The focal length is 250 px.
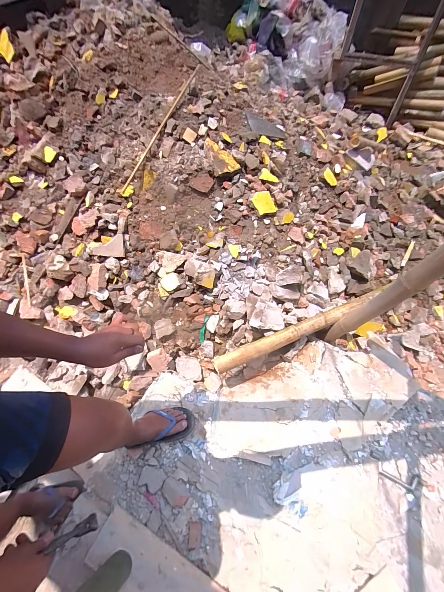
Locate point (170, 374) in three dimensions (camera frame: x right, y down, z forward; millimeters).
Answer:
(-217, 329, 1061)

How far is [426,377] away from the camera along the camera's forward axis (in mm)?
1161

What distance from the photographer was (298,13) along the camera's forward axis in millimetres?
1386

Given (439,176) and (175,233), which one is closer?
(175,233)

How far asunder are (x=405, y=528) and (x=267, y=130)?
1.59m

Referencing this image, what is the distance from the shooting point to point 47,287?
1.11 m

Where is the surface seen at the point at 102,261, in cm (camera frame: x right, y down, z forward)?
(-53.2, -15.2, 112.1)

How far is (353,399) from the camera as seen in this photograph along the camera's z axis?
0.93 meters

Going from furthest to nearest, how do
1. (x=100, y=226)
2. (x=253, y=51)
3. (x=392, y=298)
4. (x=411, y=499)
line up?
1. (x=253, y=51)
2. (x=100, y=226)
3. (x=411, y=499)
4. (x=392, y=298)

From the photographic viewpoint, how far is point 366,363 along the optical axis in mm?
988

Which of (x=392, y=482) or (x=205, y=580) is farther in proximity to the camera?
(x=392, y=482)

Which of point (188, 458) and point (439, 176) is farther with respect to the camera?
point (439, 176)

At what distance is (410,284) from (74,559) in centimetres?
123.6

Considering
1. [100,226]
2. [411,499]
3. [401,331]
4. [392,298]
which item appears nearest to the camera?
[392,298]

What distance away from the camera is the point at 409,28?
1450 mm

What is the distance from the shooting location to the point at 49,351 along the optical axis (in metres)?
0.45

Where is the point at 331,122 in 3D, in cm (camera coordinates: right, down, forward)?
(66.6, -105.4, 152.7)

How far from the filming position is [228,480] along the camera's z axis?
836mm

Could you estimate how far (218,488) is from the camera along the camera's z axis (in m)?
0.83

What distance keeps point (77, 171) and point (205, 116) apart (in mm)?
639

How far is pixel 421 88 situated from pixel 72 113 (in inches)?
80.45

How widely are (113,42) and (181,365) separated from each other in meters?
1.54

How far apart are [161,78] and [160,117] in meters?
0.23
